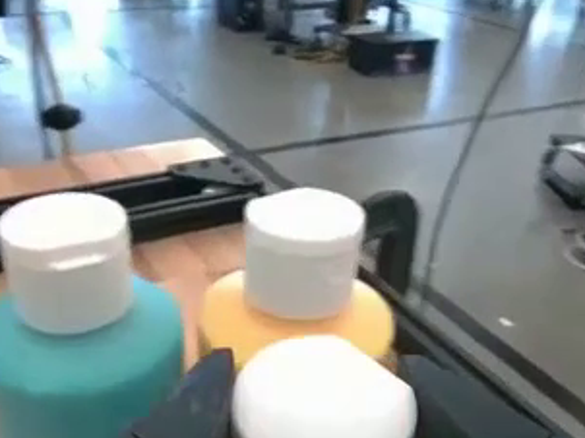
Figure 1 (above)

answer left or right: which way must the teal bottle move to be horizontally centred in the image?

right

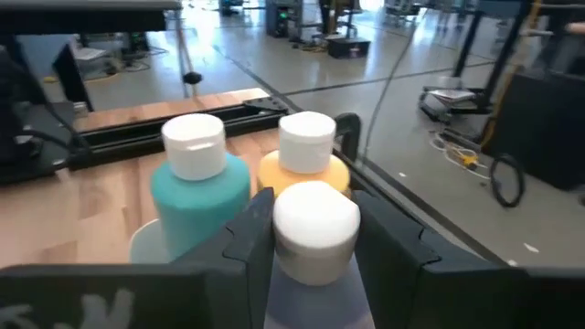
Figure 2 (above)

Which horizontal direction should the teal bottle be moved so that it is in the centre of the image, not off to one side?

right

